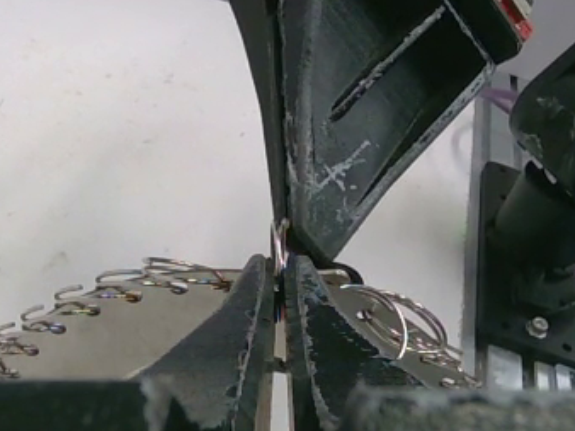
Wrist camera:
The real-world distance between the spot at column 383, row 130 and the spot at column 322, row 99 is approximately 0.021 metres.
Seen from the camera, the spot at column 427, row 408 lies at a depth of 0.035 metres.
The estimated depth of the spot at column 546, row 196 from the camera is 0.432 metres.
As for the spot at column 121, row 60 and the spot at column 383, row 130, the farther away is the spot at column 121, row 60.
